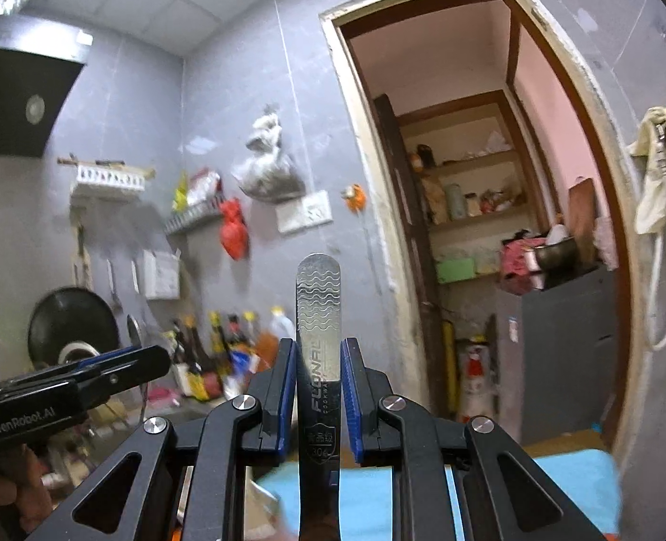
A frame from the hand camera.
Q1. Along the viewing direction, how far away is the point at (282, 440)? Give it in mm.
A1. 69mm.

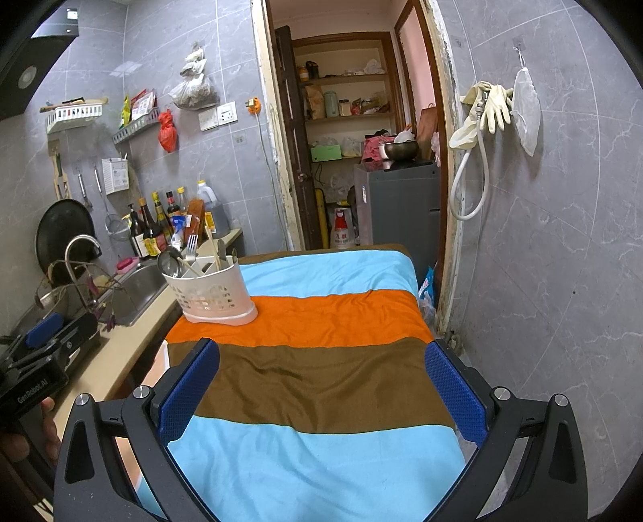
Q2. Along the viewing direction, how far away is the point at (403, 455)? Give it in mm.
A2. 211mm.

